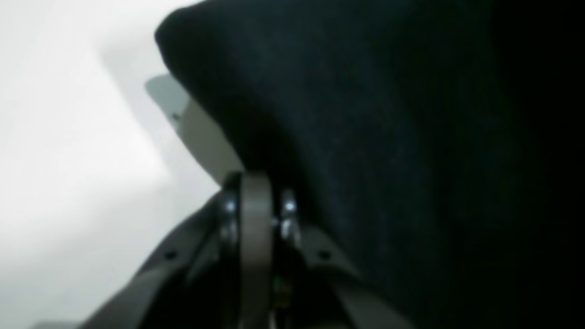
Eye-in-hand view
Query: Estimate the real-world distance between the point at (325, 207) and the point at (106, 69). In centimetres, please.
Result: around 8.5 centimetres
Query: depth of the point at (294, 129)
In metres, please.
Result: around 0.116 metres
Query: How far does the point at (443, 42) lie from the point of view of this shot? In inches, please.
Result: around 6.0 inches
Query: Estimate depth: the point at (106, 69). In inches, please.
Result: around 5.0 inches
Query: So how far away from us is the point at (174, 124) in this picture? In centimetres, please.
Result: around 12.8 centimetres
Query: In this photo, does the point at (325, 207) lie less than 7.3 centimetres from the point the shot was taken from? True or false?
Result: false
